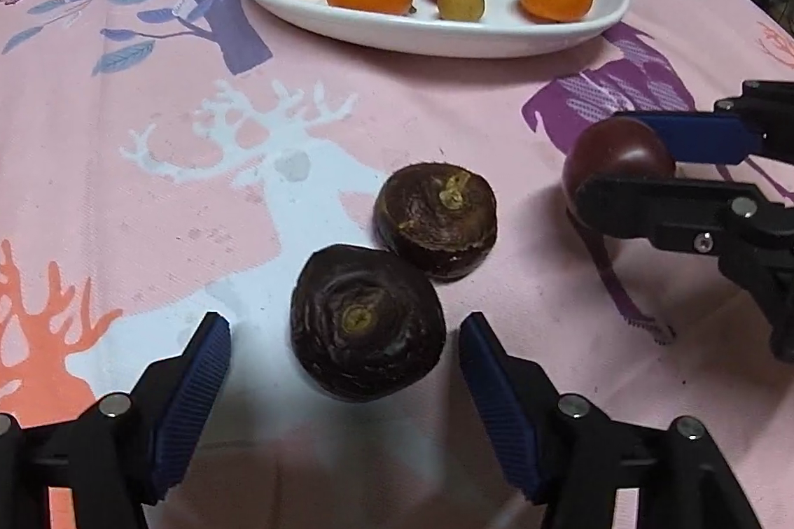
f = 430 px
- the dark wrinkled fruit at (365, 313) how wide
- 4.2 cm
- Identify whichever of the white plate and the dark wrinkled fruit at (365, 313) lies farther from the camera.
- the white plate
